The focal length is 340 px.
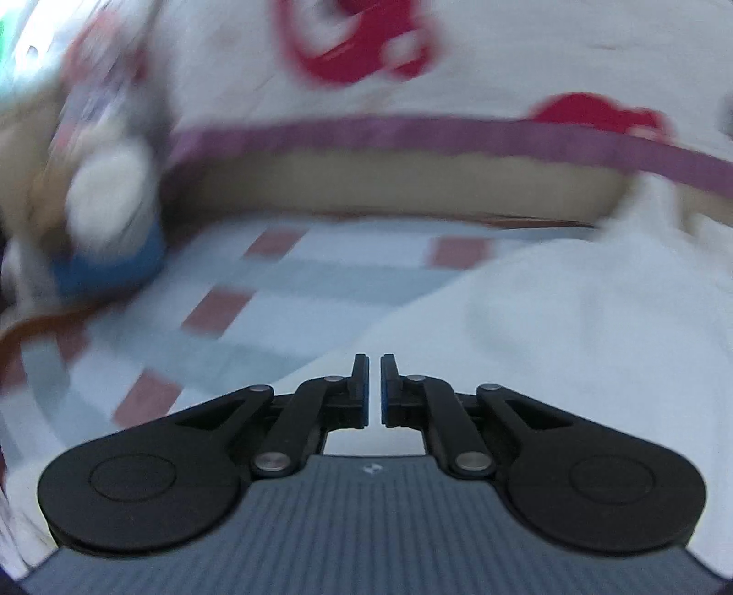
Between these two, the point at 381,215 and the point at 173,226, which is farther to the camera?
the point at 173,226

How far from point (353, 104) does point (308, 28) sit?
13.0cm

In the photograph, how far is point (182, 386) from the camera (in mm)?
259

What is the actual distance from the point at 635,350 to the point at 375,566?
262 millimetres

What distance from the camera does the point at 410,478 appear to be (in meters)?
0.057

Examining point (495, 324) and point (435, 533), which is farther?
point (495, 324)

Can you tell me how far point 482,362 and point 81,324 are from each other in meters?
0.498

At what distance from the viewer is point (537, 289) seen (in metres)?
0.269

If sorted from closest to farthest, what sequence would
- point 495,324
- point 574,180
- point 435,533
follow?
point 435,533 < point 495,324 < point 574,180

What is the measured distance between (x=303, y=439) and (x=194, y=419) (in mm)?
32

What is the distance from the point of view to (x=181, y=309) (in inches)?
13.67

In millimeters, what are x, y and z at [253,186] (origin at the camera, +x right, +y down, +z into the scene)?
(-201, -169, 544)

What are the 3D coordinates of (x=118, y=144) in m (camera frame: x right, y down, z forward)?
(-0.303, -0.169, 0.303)

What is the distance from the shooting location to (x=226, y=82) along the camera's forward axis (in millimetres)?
407

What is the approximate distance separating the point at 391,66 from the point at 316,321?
1.029ft

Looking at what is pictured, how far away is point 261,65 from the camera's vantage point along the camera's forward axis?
0.404m

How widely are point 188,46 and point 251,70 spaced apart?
0.113m

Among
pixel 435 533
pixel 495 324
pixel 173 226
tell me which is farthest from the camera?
pixel 173 226

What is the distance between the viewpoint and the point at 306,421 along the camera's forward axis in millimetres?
78

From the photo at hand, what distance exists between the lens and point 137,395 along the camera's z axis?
253mm

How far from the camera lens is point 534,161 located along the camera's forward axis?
37.1cm

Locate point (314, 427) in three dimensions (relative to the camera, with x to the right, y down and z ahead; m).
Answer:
(-0.014, 0.034, 0.076)

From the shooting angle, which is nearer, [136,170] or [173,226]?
[136,170]
